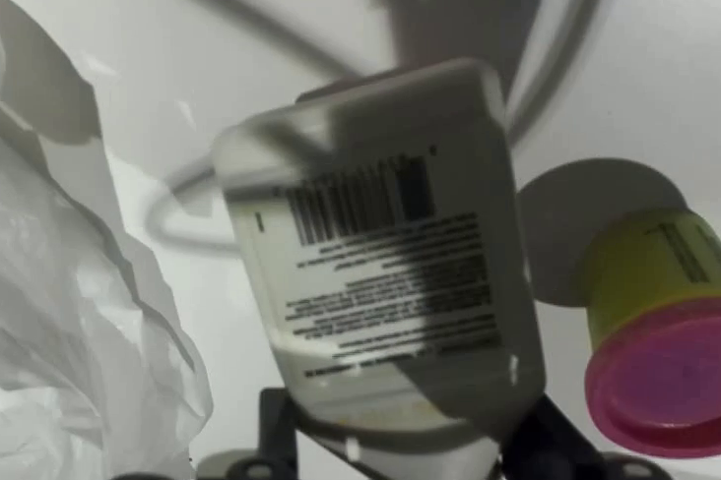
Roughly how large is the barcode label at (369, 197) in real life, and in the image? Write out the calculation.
Actual size ≈ 2.8 cm
Endpoints: (293, 215), (430, 183)
Size in pixels = √((430 − 293)² + (215 − 183)²) = 141 px
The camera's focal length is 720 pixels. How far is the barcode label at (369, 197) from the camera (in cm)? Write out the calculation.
Distance from the camera = focal length × actual size / size in pixels = 720 × 2.8 / 141 = 14.3 cm
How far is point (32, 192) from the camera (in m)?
0.231
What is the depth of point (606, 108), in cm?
19.2
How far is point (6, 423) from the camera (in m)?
0.316
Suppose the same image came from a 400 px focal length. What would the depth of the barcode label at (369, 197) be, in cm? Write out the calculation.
Distance from the camera = focal length × actual size / size in pixels = 400 × 2.8 / 141 = 7.9 cm
